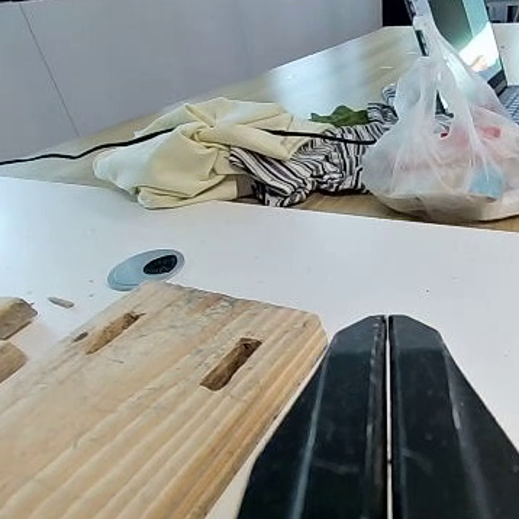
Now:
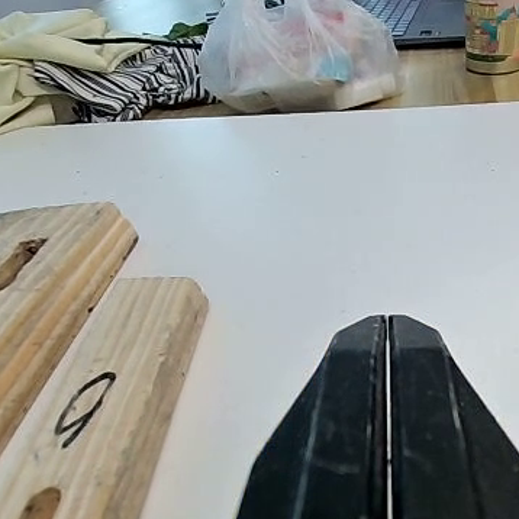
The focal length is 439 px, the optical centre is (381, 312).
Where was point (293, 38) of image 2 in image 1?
[454, 154]
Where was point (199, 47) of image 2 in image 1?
[362, 142]
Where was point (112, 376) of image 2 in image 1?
hidden
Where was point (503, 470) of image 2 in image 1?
on the gripper
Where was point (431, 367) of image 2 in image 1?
on the gripper
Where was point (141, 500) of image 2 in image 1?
out of view
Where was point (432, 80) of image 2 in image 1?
out of view
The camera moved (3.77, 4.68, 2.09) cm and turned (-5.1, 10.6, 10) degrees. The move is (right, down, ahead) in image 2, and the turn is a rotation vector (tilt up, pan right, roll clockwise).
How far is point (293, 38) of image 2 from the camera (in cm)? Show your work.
In image 1: (454, 154)
Lens distortion: small
Without the rotation = (454, 154) rotated by (5.1, -10.6, -10) degrees = (341, 106)
Disparity in y = 106 - 38 = 68 px
Pixels from centre = 106 - 312 = -206 px
Depth = (focal length · move down - pixels from centre · move ahead) / disparity = (439 · 4.68 - (-206) · 2.09) / 68 = (2054.52 - (-430.54)) / 68 = 2485.06 / 68 = 36.5 cm
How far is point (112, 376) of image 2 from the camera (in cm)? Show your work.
In image 1: hidden, so can't triangulate
Depth ≈ 15.2 cm
